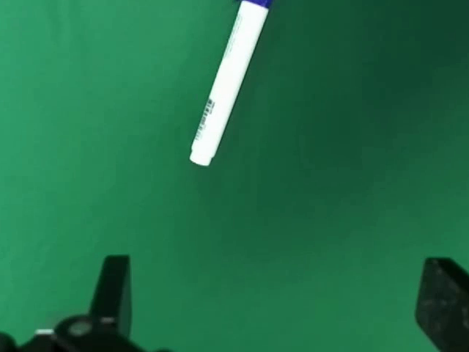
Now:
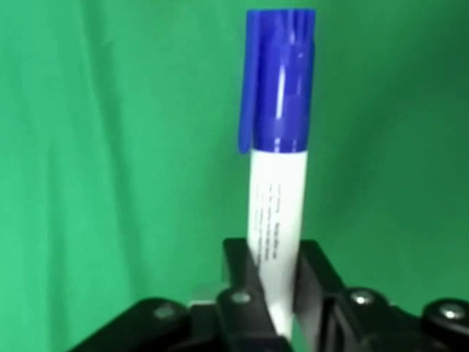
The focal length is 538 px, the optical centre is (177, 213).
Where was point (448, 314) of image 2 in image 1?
on the gripper
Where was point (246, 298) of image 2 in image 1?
on the gripper
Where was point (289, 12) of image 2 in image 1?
out of view
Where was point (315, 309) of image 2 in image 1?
on the gripper
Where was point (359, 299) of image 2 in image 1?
on the gripper
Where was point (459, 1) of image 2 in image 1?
out of view
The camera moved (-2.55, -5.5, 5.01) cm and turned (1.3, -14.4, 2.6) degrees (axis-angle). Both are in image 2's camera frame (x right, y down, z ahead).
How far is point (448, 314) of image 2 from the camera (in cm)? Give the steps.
Same point in image 1: it moves with the camera, so can't triangulate
Estimated depth ≈ 11.9 cm
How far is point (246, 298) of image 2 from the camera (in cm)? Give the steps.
Same point in image 1: it moves with the camera, so can't triangulate
Estimated depth ≈ 12.7 cm
